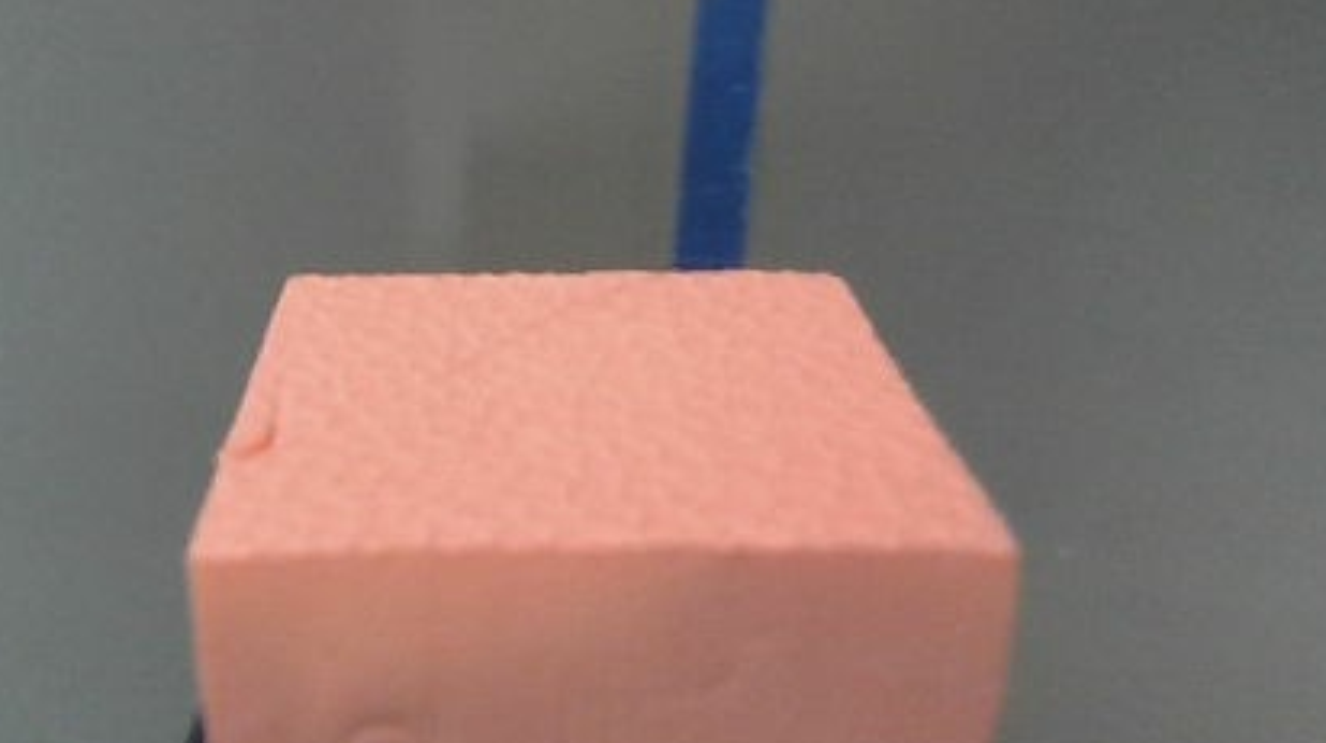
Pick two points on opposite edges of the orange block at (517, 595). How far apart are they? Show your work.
Actual span ≈ 6.1 cm
Edges: (191, 595), (1015, 595)
Apparent span = 1015 - 191 = 824 px
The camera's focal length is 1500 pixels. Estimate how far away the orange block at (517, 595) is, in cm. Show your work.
Distance = focal length · actual span / apparent span = 1500 · 6.1 / 824 = 11.1 cm
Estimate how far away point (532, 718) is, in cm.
11.1
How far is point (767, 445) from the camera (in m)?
0.12
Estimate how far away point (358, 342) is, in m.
0.14
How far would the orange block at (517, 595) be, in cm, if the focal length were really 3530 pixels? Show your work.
Distance = focal length · actual span / apparent span = 3530 · 6.1 / 824 = 26.1 cm
